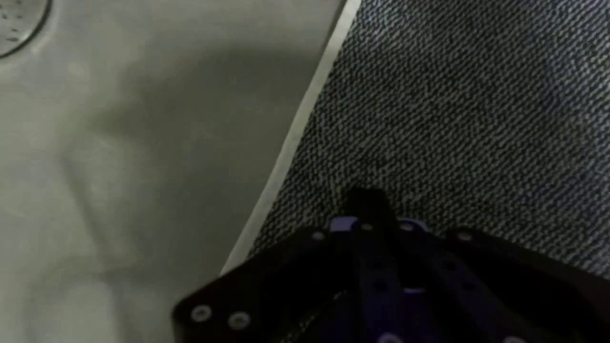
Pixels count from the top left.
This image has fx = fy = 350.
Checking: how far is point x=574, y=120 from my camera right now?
16.7 centimeters
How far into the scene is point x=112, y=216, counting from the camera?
19.7 centimeters
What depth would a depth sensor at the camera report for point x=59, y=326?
18.6 centimeters
